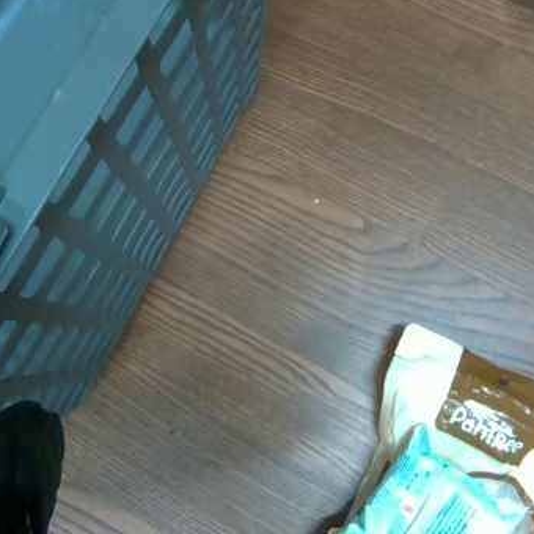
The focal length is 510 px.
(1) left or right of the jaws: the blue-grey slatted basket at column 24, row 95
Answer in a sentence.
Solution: With the gripper as reference, the blue-grey slatted basket at column 24, row 95 sits to the left.
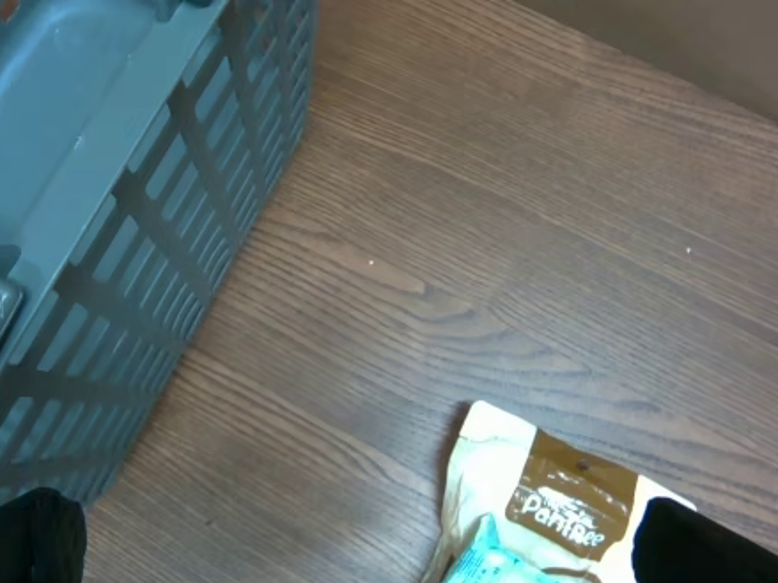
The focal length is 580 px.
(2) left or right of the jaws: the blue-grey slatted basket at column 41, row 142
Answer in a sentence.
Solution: With the gripper as reference, the blue-grey slatted basket at column 41, row 142 sits to the left.
